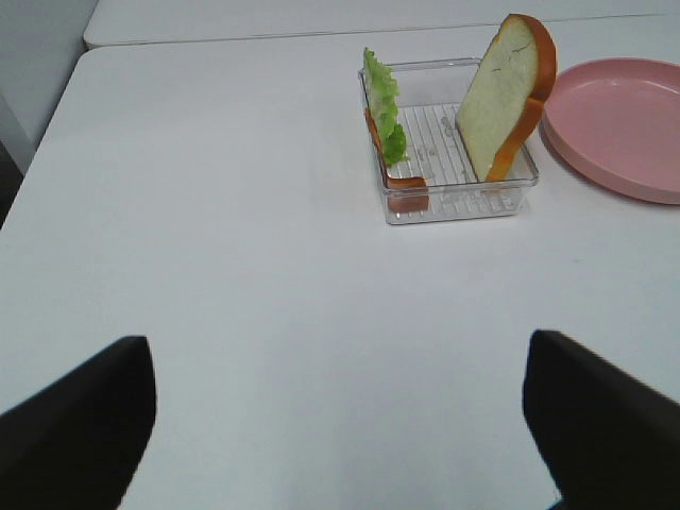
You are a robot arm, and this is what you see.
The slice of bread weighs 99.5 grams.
Q: am i right that the spot at pixel (x=258, y=39) is further from camera than the lettuce @ (x=385, y=101)
Write 1 for yes and 0 for no.
A: 1
Q: Give me the range from the camera to the spot at pixel (x=633, y=227). [mm]
A: ~462mm
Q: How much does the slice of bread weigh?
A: The slice of bread weighs 99.5 grams.
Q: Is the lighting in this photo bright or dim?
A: Bright
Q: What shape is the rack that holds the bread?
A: Rectangular
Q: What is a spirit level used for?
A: A spirit level is used to check whether a surface is perfectly horizontal or vertical.
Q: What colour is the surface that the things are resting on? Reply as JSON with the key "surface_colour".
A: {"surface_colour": "white"}
Q: Quick one: depth of the spot at pixel (x=136, y=224)? [mm]
A: ~474mm
